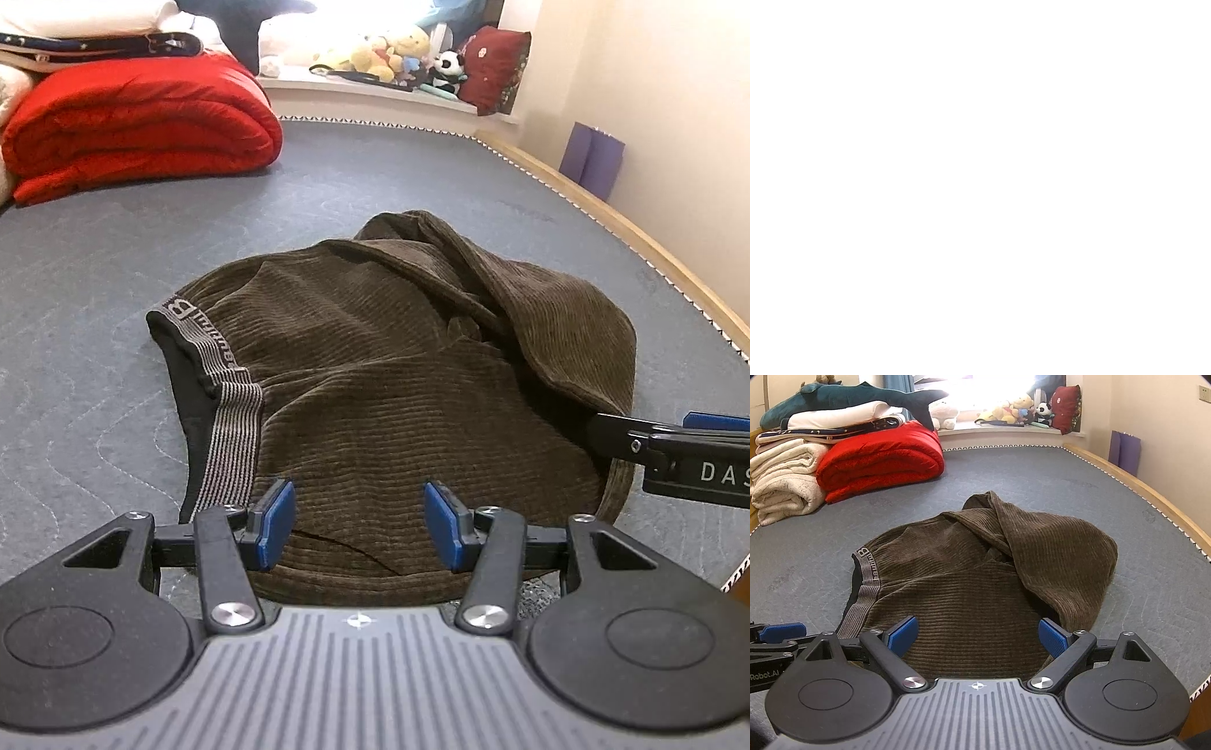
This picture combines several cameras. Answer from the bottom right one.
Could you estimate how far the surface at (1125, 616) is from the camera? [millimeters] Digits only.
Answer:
319
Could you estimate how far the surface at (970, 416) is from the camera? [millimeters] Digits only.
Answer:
1460
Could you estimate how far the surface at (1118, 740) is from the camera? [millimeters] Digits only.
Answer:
30
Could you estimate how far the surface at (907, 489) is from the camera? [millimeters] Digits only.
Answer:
803
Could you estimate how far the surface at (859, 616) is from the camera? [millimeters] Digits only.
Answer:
326
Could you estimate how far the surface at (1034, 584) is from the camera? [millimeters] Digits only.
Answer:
330
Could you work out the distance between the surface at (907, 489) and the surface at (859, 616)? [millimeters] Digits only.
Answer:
615
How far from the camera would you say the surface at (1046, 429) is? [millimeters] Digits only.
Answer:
1250
